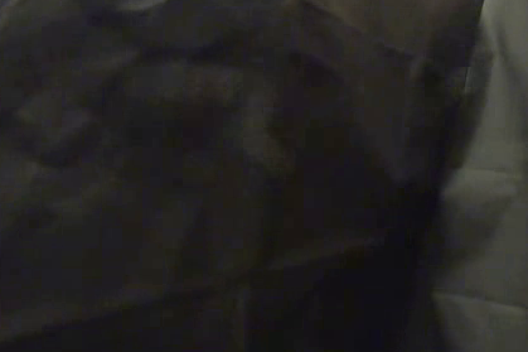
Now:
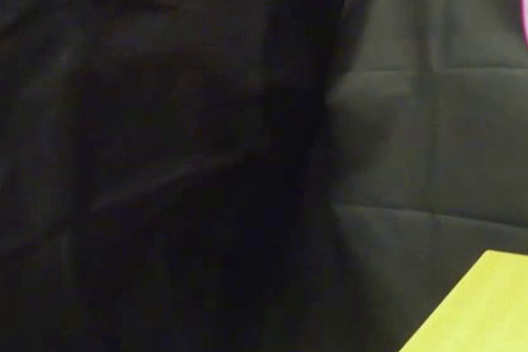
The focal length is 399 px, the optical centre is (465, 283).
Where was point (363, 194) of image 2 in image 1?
[464, 284]
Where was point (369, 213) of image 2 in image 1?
[467, 301]
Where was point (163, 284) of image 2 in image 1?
[303, 347]
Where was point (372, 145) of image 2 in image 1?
[478, 240]
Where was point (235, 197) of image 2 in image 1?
[369, 276]
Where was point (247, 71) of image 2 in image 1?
[391, 161]
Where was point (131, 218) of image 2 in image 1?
[291, 283]
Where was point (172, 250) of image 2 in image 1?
[316, 317]
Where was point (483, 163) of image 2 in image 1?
out of view
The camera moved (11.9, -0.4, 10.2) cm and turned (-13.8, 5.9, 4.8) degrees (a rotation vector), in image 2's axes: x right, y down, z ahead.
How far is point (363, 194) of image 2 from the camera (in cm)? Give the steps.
Match in image 1: (464, 284)
Lens distortion: too large to triangulate
Estimated depth: about 88.4 cm
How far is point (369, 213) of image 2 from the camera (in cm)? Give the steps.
Match in image 1: (467, 301)
Lens distortion: too large to triangulate
Estimated depth: about 90.4 cm
